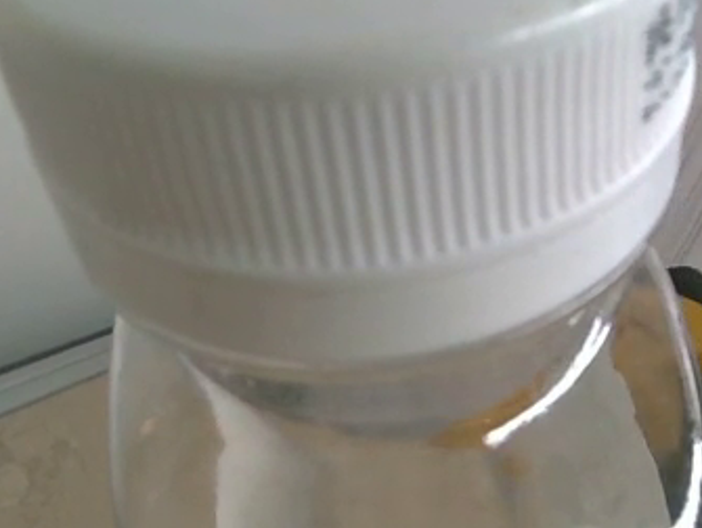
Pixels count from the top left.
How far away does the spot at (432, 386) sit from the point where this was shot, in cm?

6.0 centimetres

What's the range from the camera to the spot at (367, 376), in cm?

5.7 centimetres

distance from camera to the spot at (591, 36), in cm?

4.7 centimetres

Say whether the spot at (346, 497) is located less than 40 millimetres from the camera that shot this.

No

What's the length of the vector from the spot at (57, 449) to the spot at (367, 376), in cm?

66.2 centimetres

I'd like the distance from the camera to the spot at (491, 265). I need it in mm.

52 millimetres

